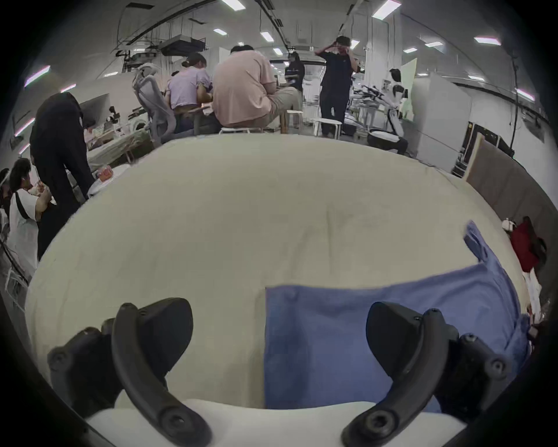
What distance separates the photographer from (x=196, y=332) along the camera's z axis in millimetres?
131

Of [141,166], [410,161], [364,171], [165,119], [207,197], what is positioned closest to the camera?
[207,197]

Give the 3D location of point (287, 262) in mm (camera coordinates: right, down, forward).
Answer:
(10, 47, 202)

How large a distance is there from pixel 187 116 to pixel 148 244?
1.370m

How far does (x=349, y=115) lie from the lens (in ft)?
10.395

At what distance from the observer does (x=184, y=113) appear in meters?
1.038

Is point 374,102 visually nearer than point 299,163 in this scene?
No

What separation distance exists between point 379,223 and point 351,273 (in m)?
0.128

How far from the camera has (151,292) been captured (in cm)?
15.6

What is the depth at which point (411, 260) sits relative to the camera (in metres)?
0.200

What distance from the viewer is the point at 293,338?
13.2cm

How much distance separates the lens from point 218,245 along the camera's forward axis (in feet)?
0.720

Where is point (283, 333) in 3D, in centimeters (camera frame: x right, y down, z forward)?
(0.4, 10.5, 13.6)

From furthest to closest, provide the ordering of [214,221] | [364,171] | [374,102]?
[374,102]
[364,171]
[214,221]

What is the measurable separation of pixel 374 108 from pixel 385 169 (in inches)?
130.56

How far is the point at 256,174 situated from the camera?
0.383m

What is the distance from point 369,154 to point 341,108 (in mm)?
1682

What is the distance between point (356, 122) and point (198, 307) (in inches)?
157.62

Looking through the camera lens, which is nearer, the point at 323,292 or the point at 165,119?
the point at 323,292

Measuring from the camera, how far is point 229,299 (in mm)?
163

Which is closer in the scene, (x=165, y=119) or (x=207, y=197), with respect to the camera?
(x=207, y=197)

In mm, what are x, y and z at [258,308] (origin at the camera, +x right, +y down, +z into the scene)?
(-22, 87, 157)

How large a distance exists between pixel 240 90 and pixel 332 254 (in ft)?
3.597
